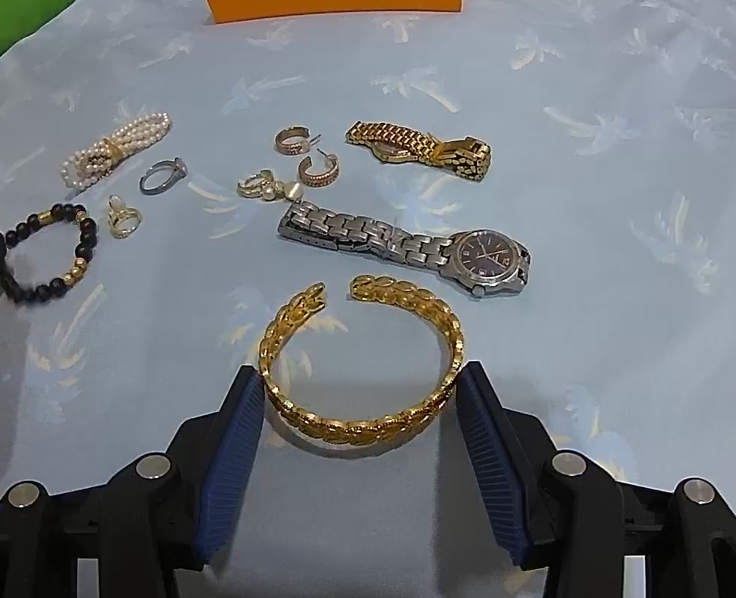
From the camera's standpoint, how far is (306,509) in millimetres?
115

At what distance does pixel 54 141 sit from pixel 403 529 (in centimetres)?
29.8

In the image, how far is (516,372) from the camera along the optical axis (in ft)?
0.439

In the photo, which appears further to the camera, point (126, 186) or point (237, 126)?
point (237, 126)

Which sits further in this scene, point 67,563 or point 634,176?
point 634,176

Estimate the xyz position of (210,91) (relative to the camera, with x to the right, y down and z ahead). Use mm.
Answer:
(-95, -123, 246)

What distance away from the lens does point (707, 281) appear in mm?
142

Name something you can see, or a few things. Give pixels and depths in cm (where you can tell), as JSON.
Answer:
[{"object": "gold cuff bangle", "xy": [362, 430]}, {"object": "light blue palm-print cloth", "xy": [656, 208], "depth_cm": 16.5}, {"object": "silver watch", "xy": [411, 247], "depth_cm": 16.0}]

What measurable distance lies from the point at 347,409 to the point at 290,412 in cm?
1.7

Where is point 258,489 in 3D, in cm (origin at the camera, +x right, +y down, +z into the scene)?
(-3.0, 5.4, 11.9)

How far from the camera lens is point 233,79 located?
25.3 centimetres

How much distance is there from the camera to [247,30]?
299mm

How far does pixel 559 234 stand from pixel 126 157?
0.706ft

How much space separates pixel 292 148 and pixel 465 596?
7.32 inches

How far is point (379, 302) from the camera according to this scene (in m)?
0.152

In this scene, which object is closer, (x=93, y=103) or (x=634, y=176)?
(x=634, y=176)

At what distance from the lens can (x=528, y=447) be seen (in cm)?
8.6

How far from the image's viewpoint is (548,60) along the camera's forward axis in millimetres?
241
